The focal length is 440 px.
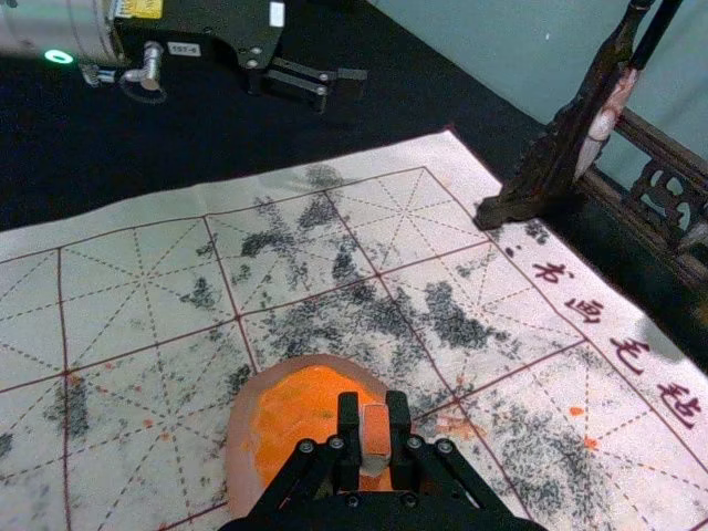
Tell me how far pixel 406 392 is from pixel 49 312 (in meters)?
0.22

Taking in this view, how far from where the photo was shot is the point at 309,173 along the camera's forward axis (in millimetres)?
376

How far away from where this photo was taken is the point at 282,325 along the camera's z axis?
0.27 meters

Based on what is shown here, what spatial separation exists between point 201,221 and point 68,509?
7.65 inches

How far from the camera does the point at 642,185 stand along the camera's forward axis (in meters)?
0.26

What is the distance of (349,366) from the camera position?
0.788 ft

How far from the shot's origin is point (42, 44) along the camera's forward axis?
0.807 feet

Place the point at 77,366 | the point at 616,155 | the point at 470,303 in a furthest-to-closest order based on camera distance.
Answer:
the point at 616,155
the point at 470,303
the point at 77,366

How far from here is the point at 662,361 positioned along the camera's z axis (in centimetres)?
26.6

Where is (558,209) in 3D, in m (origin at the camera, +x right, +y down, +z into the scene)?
(0.169, -0.046, 0.355)

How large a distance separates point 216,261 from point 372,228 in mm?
117

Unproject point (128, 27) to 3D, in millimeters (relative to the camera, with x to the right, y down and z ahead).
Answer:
(-127, -136, 246)

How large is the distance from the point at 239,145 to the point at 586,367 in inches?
12.82

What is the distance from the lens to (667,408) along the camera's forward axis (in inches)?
9.68

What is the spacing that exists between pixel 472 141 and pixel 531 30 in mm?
133

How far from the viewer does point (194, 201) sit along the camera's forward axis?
340mm

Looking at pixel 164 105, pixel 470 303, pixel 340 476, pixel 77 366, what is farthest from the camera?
pixel 164 105

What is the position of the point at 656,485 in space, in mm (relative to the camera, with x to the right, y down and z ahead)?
(155, 111, 219)

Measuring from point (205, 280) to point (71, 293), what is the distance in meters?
0.08

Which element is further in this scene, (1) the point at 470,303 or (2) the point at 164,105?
(2) the point at 164,105

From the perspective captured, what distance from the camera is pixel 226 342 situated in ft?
0.86

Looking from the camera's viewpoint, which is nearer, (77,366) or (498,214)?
(77,366)
